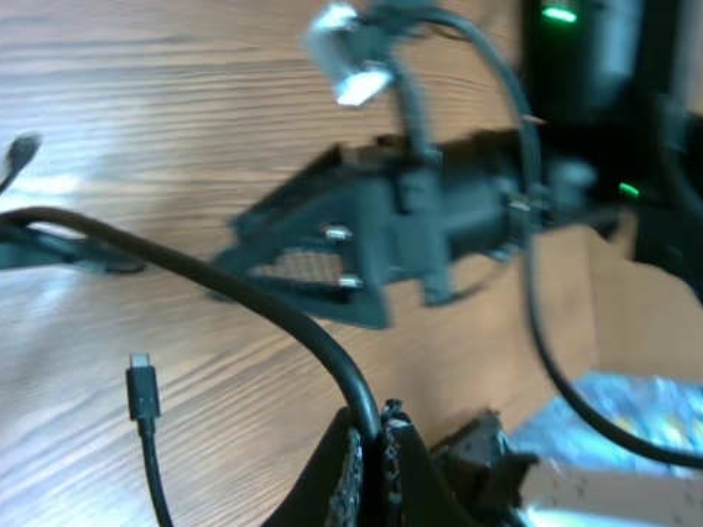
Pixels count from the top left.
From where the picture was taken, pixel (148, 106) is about 40.5 centimeters away.
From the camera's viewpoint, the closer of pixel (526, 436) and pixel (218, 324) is pixel (218, 324).
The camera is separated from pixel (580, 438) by 102.0 centimeters.
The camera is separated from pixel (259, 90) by 47.4 centimeters.
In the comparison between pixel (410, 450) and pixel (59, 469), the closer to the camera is pixel (410, 450).
